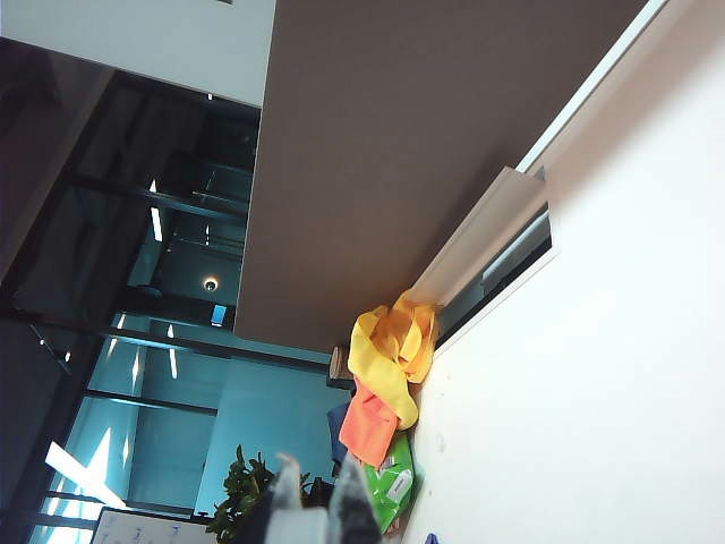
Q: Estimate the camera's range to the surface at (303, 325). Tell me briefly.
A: About 1.10 meters from the camera.
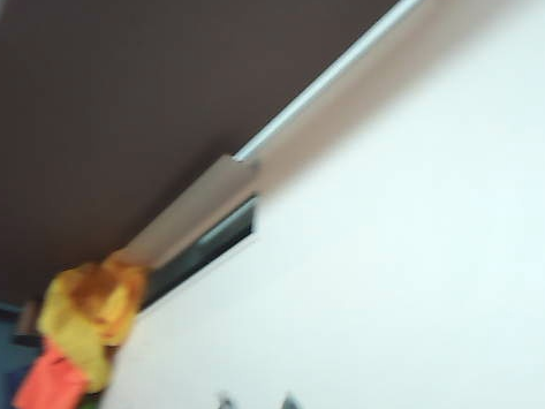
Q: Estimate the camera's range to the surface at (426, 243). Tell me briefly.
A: About 0.41 meters from the camera.
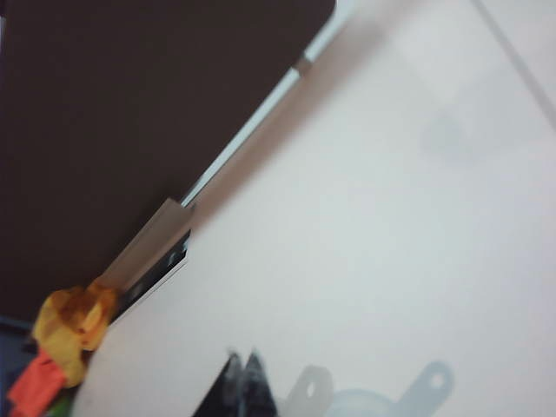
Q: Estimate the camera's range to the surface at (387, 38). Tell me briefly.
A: About 0.41 meters from the camera.
